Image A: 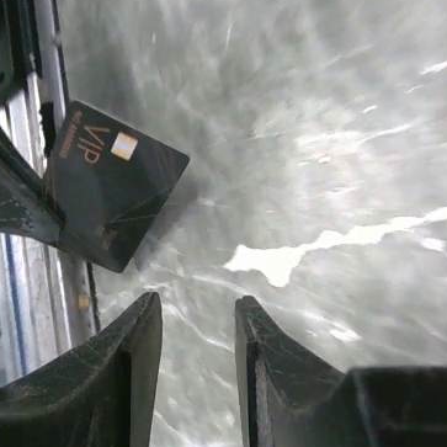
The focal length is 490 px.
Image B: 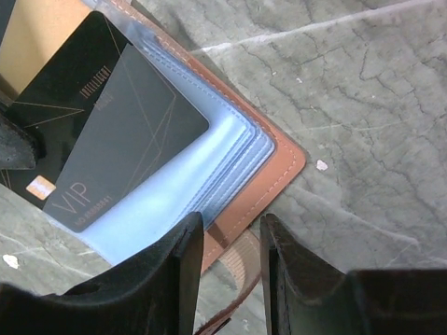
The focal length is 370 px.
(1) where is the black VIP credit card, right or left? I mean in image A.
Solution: Left
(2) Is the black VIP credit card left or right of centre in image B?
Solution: Left
